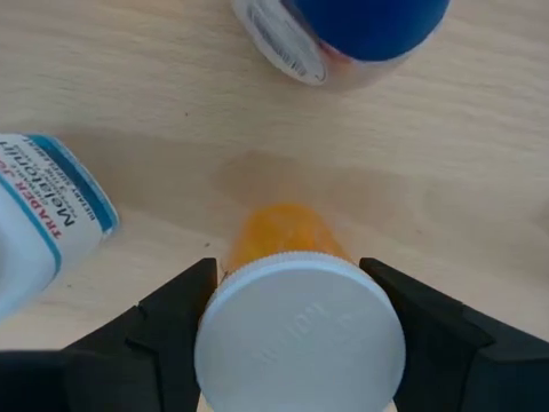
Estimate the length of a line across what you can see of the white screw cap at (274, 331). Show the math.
Physical size ≈ 4.2 cm
Edges: (197, 331), (403, 331)
Size in the image = 403 - 197 = 206 px
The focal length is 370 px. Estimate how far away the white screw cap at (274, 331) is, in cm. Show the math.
Depth = focal length * physical size / size in the image = 370 * 4.2 / 206 = 7.5 cm
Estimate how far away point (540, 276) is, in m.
0.17
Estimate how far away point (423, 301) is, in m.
0.07
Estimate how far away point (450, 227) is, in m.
0.16
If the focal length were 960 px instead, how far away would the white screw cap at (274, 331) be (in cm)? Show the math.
Depth = focal length * physical size / size in the image = 960 * 4.2 / 206 = 19.6 cm
